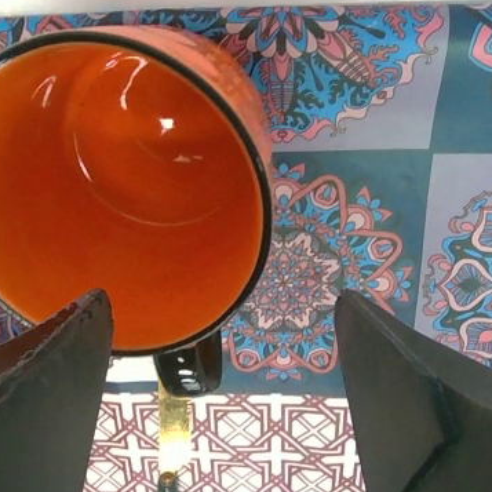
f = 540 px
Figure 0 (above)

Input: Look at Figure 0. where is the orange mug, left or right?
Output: left
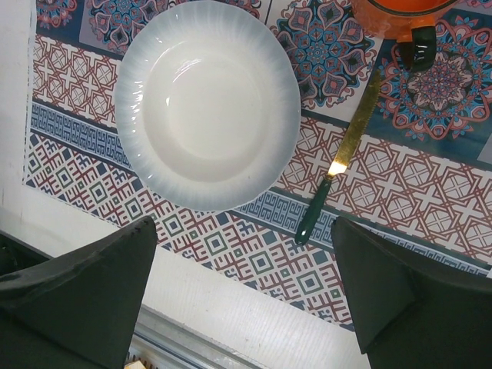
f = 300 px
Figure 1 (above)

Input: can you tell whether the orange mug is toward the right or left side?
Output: right
